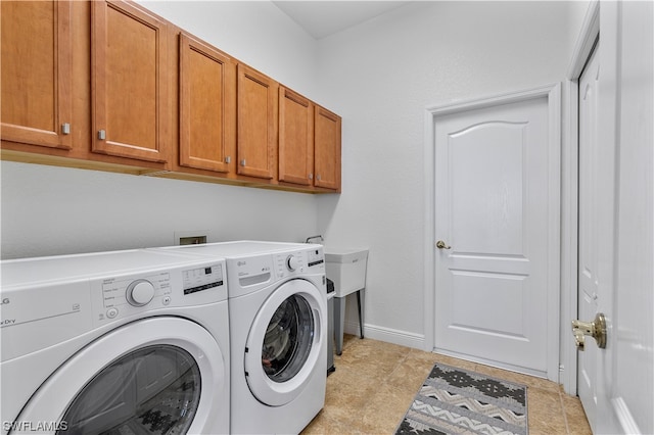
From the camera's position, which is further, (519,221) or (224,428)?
(519,221)

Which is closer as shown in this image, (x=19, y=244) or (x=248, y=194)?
(x=19, y=244)

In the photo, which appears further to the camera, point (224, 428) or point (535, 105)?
point (535, 105)

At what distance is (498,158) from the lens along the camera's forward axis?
233 centimetres

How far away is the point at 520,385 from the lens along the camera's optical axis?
2066mm

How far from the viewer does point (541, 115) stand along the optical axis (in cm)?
219

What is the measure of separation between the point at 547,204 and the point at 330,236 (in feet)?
5.75

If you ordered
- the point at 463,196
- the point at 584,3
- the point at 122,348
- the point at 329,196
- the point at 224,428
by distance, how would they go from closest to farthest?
1. the point at 122,348
2. the point at 224,428
3. the point at 584,3
4. the point at 463,196
5. the point at 329,196

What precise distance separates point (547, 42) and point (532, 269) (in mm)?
1560

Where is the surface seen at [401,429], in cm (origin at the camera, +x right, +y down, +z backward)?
(39, 111, -164)

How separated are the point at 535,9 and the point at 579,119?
85cm

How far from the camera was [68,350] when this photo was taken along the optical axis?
77 cm

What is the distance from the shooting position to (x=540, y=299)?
2199 mm

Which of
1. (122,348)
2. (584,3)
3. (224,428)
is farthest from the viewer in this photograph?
(584,3)

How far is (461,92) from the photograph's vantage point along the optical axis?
244cm

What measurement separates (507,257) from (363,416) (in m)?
1.51

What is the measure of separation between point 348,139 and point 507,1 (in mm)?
1530

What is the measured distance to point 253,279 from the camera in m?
1.32

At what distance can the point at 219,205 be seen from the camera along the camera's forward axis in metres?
2.20

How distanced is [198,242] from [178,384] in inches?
42.9

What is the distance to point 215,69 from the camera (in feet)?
5.79

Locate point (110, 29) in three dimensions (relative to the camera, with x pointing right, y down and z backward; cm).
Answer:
(-90, -79, -130)

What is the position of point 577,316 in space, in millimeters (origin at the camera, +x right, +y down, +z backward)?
(1577, 620, -1963)
